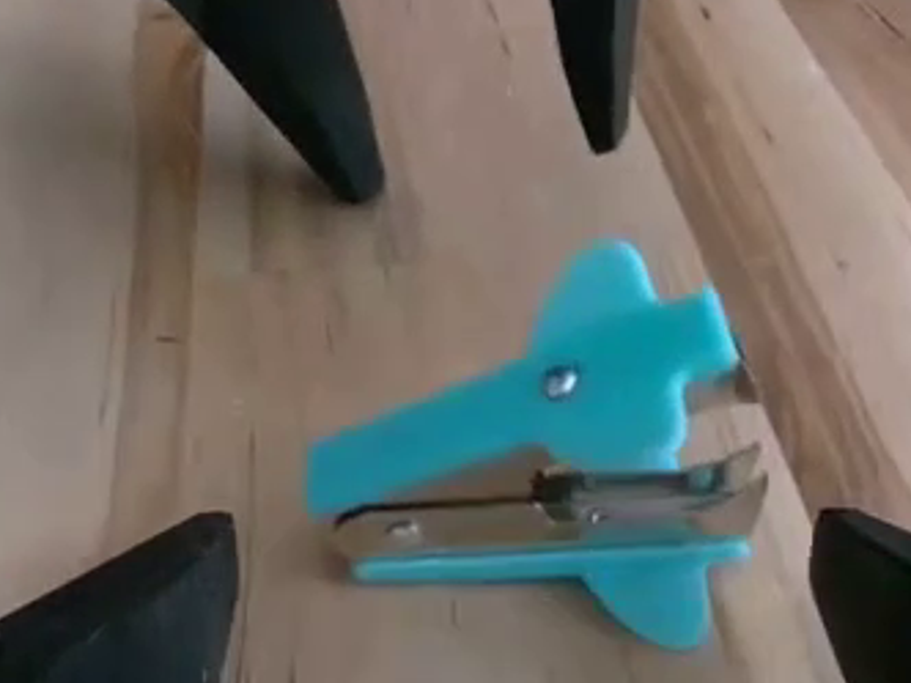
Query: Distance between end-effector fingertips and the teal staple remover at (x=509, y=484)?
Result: roughly 0.3 inches
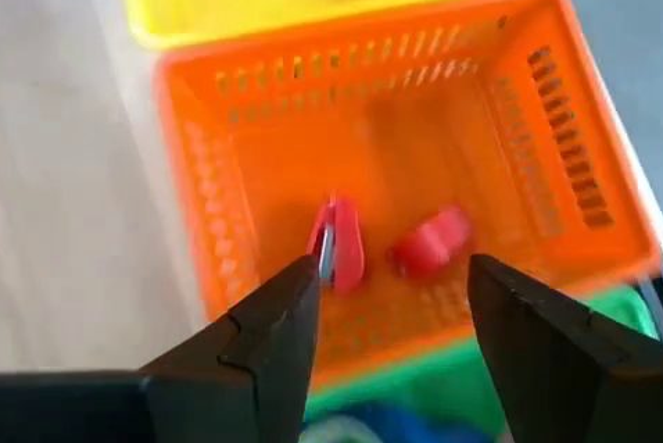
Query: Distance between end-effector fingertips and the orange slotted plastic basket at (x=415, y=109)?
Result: roughly 4.7 inches
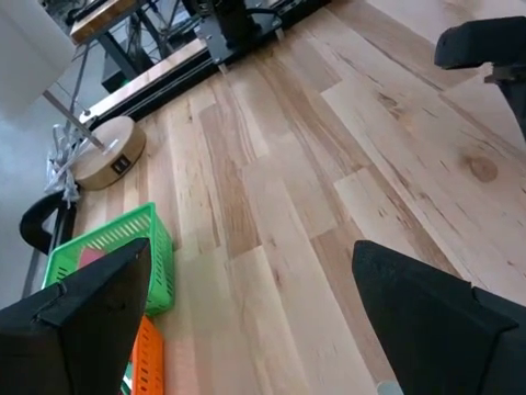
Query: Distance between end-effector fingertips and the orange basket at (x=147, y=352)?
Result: roughly 9.3 inches
